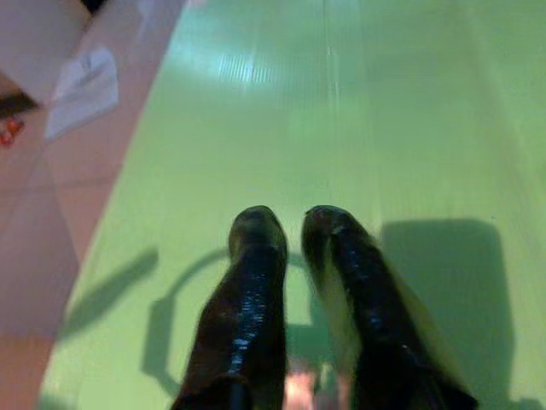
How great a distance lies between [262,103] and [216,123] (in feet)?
0.11

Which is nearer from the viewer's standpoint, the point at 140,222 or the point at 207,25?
the point at 140,222

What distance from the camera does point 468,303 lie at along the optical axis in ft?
0.43

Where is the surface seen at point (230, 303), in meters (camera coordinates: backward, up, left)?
(-0.064, -0.018, 0.008)

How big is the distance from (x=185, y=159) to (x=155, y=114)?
59 millimetres

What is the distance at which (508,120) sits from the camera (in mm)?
167

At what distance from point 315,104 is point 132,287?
0.478ft

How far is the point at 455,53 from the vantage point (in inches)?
7.79

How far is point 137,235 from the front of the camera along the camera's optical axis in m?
0.20

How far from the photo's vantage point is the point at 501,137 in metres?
0.16

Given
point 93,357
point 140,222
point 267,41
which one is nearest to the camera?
point 93,357

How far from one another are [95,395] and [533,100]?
248 mm

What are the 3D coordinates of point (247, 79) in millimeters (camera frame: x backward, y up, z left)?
(-242, 87, 20)

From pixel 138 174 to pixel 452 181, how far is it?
183mm

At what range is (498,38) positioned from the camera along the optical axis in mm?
195

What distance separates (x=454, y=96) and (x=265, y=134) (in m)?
0.10

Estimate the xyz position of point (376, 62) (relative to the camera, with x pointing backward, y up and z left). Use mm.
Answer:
(-212, 86, -61)

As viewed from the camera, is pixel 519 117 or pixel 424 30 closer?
pixel 519 117

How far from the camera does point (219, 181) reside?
0.20m

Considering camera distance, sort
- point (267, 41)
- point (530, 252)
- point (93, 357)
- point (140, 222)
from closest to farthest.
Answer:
point (530, 252) < point (93, 357) < point (140, 222) < point (267, 41)

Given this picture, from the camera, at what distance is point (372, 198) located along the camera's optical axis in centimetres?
16.6

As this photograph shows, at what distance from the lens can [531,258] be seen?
0.13 m
